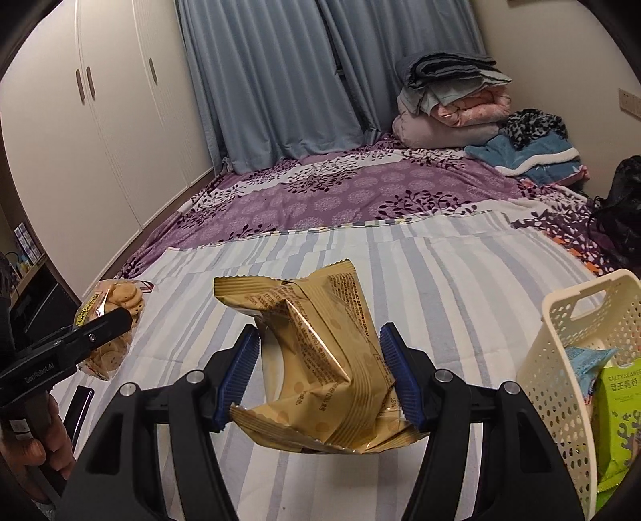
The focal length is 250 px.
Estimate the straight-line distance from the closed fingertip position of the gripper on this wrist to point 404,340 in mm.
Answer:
182

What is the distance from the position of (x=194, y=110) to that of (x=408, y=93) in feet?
4.119

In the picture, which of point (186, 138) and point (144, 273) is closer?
point (144, 273)

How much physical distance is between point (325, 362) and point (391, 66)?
1.645m

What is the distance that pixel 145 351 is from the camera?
34.8 centimetres

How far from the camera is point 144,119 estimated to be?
81.8 cm

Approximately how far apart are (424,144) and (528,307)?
3.555 ft

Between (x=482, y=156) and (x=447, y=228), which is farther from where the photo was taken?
(x=482, y=156)

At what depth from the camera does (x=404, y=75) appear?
0.866 metres

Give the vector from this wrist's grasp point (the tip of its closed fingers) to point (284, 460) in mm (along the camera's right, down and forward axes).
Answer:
(-36, 157, 56)

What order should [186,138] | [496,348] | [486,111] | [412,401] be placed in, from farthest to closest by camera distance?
[186,138]
[486,111]
[496,348]
[412,401]

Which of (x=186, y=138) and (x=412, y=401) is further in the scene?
(x=186, y=138)

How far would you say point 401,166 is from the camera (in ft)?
3.187

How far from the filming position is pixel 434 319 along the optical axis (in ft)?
0.925

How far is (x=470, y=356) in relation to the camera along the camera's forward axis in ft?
0.736

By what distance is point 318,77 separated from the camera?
1.090m

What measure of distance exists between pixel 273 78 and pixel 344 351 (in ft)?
5.023

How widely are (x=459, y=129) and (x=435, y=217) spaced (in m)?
0.736

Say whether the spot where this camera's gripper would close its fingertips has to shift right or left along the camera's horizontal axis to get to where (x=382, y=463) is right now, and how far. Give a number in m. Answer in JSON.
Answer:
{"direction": "right", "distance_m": 0.056}

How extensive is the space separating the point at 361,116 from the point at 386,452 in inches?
58.26

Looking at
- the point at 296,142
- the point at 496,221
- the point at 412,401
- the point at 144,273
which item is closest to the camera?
the point at 412,401

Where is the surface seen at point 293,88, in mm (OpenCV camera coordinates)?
(-154, -1010, 1154)

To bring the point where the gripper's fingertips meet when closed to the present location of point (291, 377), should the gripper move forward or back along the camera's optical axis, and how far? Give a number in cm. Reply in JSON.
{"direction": "back", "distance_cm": 4.4}

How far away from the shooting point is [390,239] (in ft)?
1.895

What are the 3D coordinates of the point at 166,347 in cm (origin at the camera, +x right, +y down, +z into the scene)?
(-26.4, 14.3, 34.8)

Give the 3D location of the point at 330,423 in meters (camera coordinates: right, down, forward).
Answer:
(0.004, 0.052, 0.069)

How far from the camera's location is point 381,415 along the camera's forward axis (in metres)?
0.079
